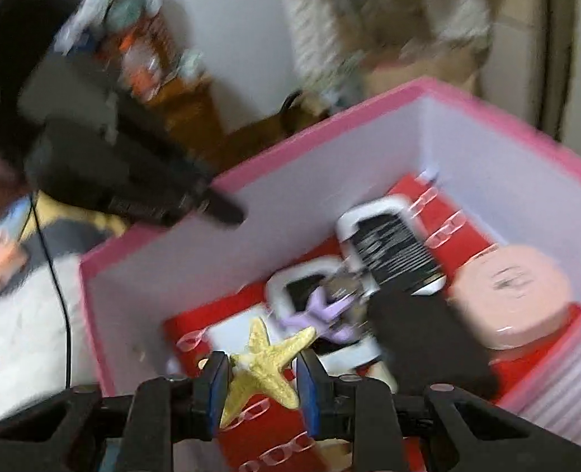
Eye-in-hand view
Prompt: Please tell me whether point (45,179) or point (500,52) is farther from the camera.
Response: point (500,52)

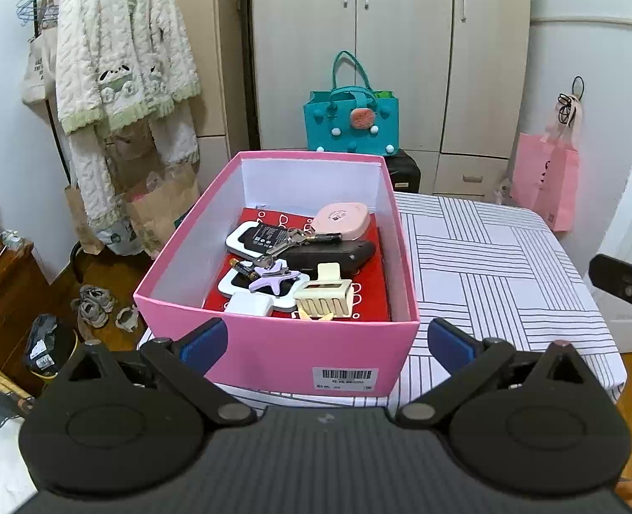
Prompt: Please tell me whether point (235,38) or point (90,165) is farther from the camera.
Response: point (235,38)

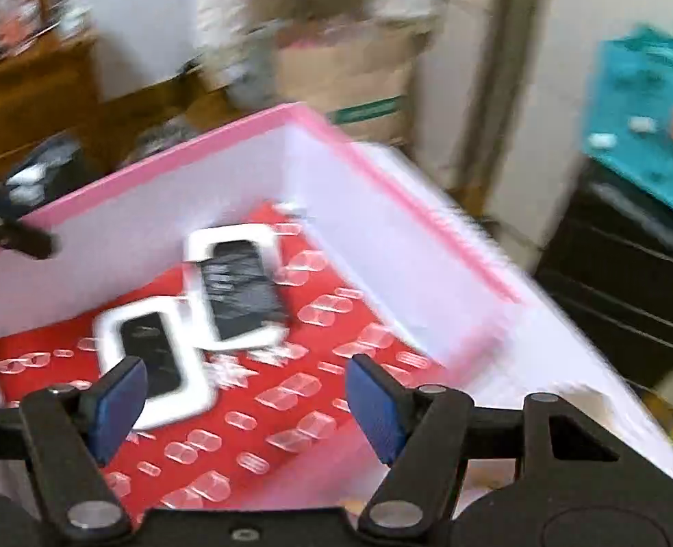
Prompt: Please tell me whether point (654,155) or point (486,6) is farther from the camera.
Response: point (486,6)

